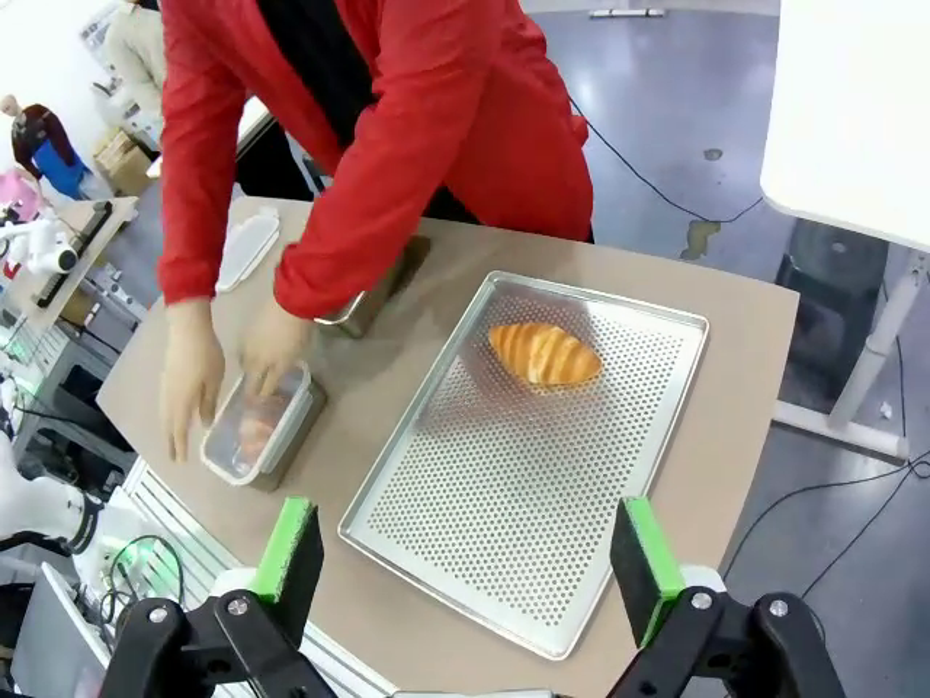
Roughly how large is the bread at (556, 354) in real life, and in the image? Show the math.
Actual span ≈ 11.7 cm
Opposite edges: (497, 354), (596, 354)
Apparent span = 596 − 497 = 99 px
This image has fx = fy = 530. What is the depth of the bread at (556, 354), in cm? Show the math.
Depth = focal length × actual span ÷ apparent span = 530 × 11.7 ÷ 99 = 62.6 cm
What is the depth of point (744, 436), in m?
0.495
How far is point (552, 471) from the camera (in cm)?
55.5
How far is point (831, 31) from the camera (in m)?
0.765
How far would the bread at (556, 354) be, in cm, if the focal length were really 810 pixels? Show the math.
Depth = focal length × actual span ÷ apparent span = 810 × 11.7 ÷ 99 = 95.7 cm
